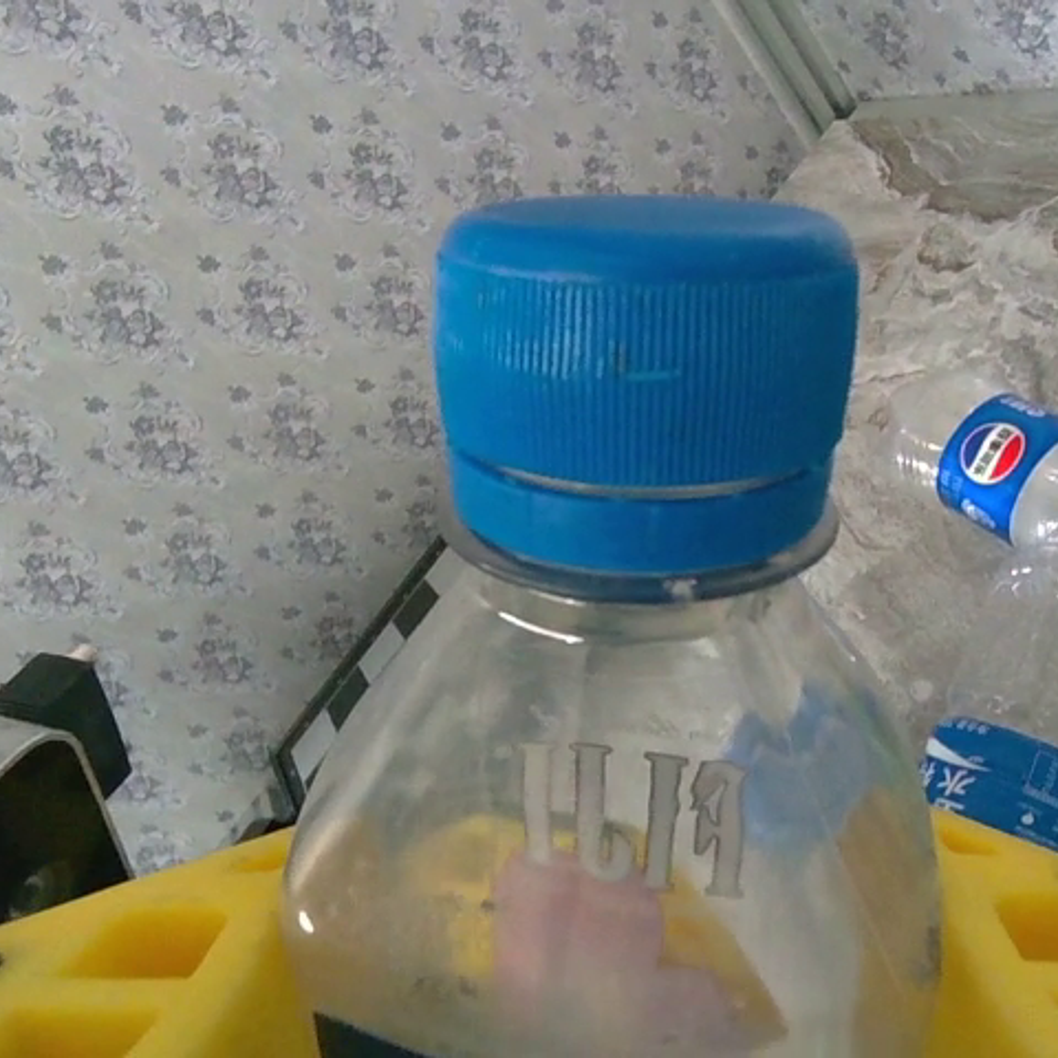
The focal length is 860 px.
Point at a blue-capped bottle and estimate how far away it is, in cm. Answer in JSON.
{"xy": [618, 816], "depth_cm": 6.2}
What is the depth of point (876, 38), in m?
0.622
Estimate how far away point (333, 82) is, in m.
0.544
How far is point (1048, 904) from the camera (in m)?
0.071
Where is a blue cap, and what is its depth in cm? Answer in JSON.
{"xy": [646, 351], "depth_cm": 5.7}
